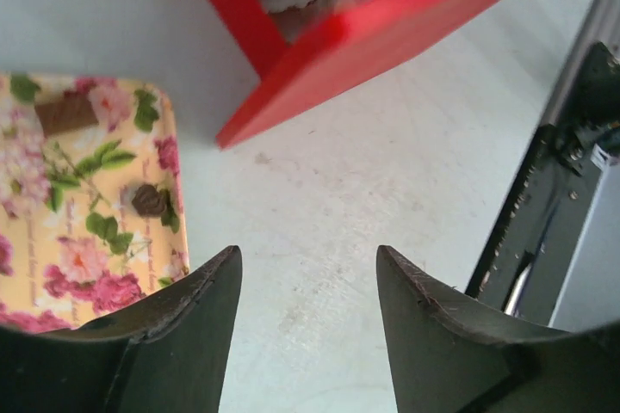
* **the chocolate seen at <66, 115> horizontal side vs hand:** Left
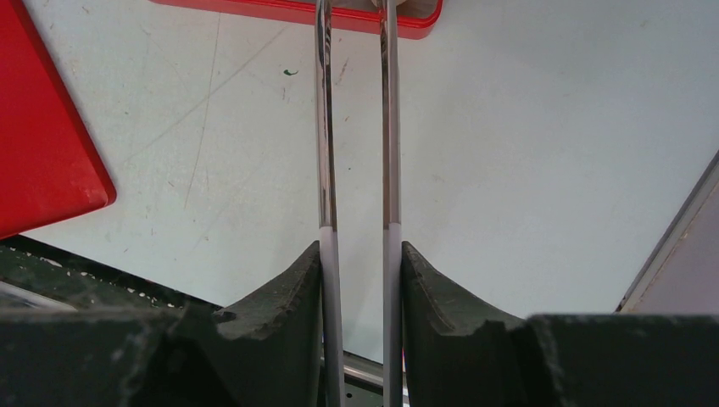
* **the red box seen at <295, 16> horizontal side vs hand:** Left
